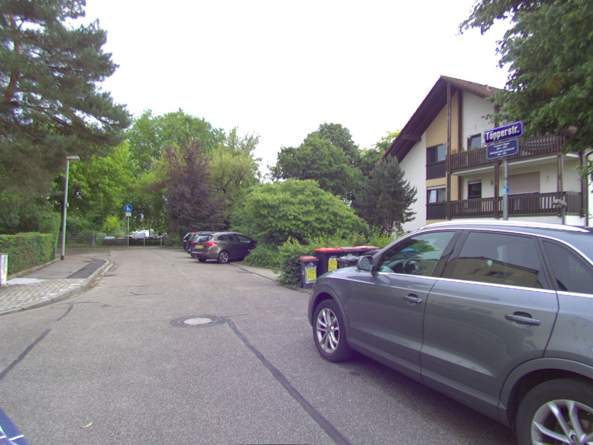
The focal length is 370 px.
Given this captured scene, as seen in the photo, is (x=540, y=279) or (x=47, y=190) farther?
(x=47, y=190)

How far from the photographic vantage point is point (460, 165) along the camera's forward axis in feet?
73.4

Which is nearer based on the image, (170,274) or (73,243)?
(170,274)

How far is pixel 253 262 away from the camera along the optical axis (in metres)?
17.3

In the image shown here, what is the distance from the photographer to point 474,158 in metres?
21.5

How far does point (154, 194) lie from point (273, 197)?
23.1m

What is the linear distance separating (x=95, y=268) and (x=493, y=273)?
15055 mm

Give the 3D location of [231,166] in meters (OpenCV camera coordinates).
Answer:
(-6.08, -5.11, 34.26)

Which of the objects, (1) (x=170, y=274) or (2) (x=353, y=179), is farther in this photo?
(2) (x=353, y=179)

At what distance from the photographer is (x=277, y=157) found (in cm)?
3632

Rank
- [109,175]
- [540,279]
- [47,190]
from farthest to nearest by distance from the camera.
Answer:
[109,175]
[47,190]
[540,279]

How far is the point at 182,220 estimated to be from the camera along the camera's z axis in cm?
3051

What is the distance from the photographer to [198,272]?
14.1 metres

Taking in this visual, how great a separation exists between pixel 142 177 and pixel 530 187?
38.8m

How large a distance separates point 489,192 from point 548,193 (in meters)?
4.42

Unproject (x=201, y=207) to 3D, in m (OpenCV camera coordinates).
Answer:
(-8.07, -1.26, 30.87)

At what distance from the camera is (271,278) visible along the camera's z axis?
1240cm

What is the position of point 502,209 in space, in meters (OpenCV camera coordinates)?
(11.66, -0.71, 21.61)

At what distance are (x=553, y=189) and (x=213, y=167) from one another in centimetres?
2524

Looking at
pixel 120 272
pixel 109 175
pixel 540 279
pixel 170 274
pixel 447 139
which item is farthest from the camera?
pixel 109 175

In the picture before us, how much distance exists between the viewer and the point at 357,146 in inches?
1912

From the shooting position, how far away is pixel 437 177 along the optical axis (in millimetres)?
25976

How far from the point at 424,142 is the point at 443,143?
144 inches
